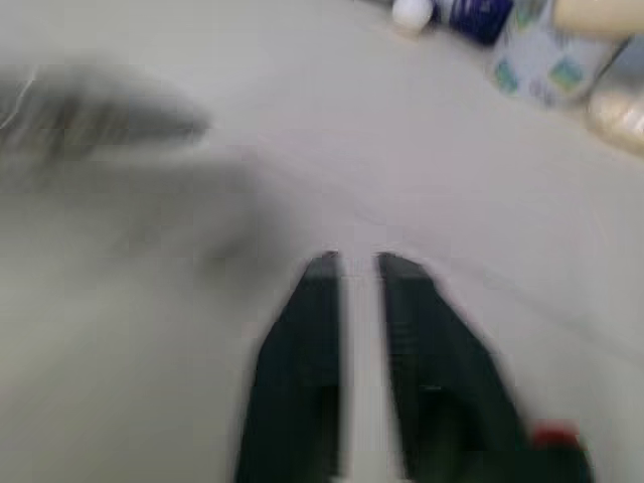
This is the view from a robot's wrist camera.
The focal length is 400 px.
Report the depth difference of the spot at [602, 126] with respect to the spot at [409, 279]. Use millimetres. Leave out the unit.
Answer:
247
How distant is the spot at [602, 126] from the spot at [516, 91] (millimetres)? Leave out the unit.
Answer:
75
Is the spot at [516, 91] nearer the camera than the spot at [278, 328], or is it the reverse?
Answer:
spot at [278, 328]
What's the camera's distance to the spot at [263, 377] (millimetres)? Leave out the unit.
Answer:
64
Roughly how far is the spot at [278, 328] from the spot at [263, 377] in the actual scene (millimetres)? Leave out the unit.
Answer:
10
